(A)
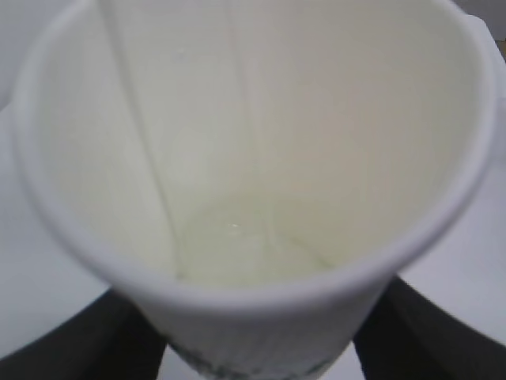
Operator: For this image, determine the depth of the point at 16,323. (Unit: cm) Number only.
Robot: 27.3
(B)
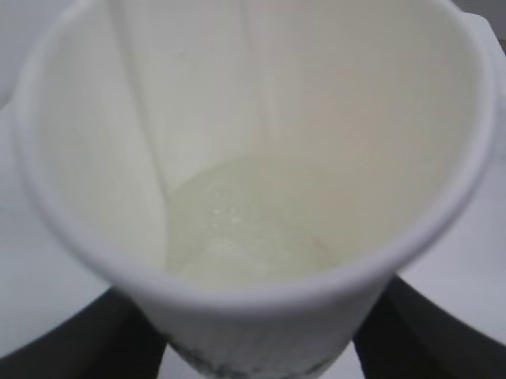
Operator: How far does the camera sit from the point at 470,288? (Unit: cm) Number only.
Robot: 27.0
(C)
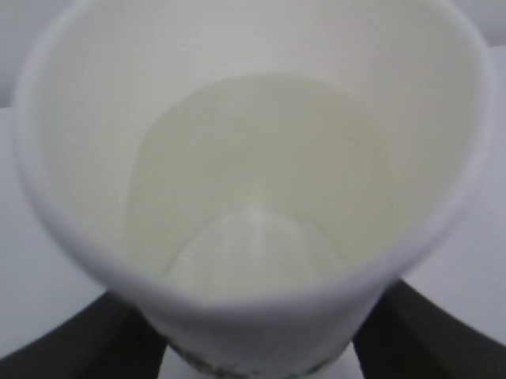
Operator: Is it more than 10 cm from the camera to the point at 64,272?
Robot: yes
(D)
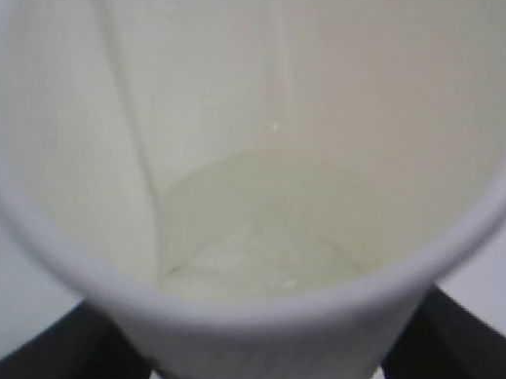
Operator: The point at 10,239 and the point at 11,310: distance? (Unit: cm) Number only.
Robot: 5.7
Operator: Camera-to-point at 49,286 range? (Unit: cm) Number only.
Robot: 30.2
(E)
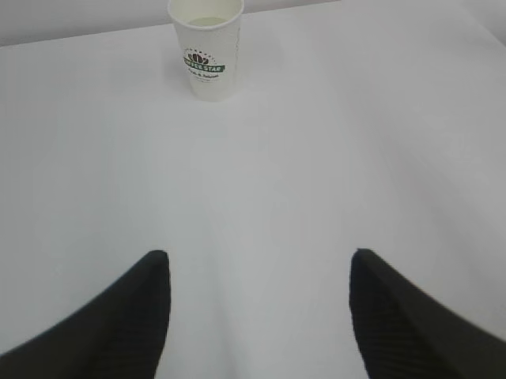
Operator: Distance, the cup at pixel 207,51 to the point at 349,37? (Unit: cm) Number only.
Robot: 26.0
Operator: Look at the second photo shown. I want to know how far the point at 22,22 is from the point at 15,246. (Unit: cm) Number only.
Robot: 37.2
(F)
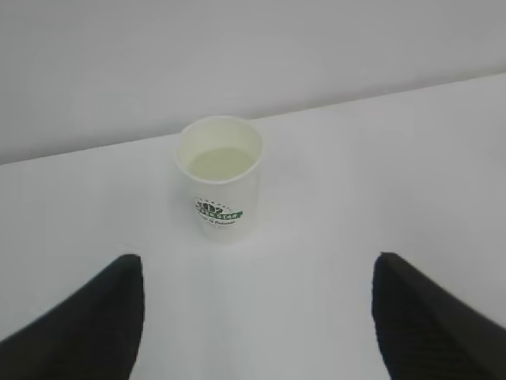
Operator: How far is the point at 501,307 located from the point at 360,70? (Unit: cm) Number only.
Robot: 34.5
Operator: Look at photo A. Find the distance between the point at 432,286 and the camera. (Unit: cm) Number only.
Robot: 27.4
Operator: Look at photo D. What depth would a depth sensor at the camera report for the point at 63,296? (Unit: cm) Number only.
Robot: 29.7
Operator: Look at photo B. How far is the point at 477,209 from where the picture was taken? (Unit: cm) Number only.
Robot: 31.7
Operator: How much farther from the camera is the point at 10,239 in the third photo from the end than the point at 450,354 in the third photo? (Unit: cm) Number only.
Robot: 25.9
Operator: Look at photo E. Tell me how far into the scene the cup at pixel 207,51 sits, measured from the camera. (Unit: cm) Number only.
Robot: 43.9
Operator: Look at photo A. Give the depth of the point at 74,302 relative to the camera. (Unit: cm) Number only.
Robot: 28.2
